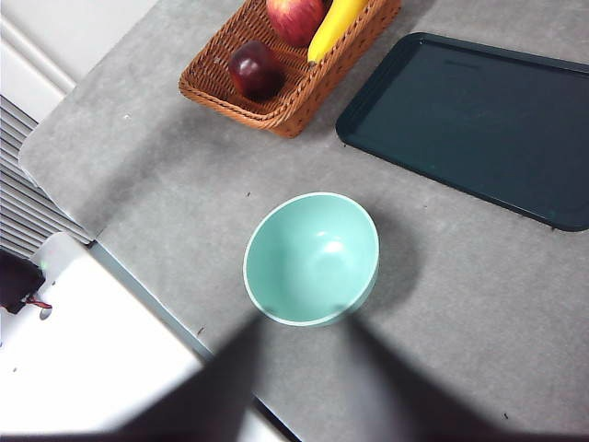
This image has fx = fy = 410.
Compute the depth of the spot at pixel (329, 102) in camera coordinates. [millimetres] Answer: 493 millimetres
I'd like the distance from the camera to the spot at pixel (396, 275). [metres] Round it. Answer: 0.36 metres
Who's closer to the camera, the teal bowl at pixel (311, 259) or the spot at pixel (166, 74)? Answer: The teal bowl at pixel (311, 259)
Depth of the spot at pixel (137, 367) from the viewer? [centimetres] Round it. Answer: 42 centimetres
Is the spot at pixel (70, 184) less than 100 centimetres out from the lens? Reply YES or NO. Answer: YES
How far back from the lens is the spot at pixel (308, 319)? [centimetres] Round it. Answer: 34 centimetres
